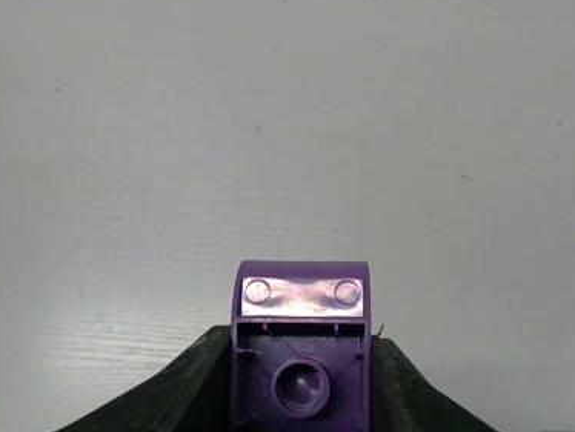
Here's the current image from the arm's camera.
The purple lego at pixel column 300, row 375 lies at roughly 13.5 centimeters from the camera.
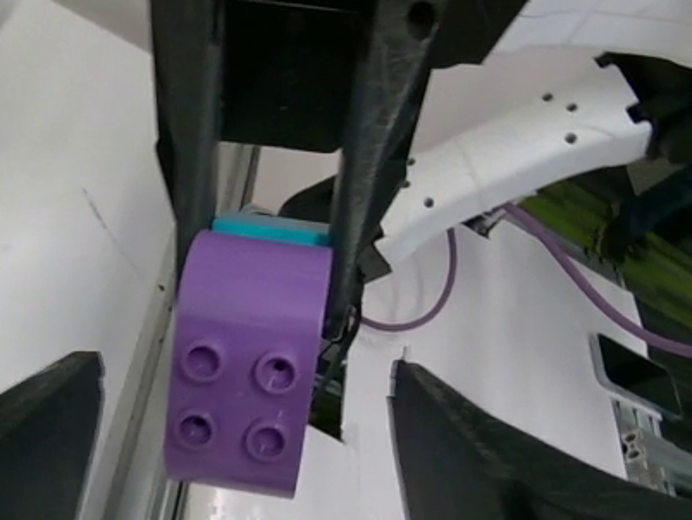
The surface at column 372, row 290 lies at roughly 70.3 centimeters from the camera.
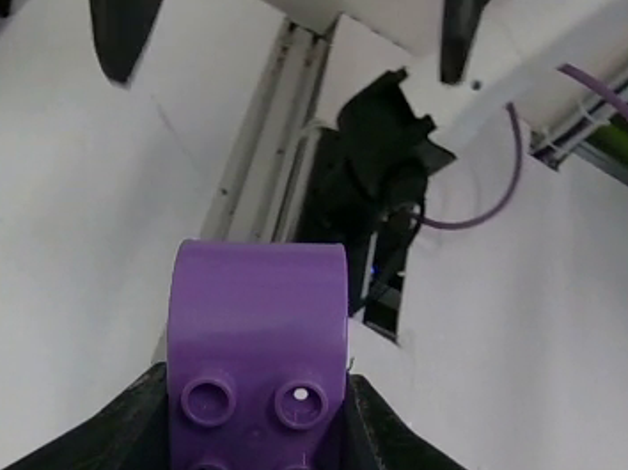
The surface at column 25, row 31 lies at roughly 59.6 centimeters from the camera.
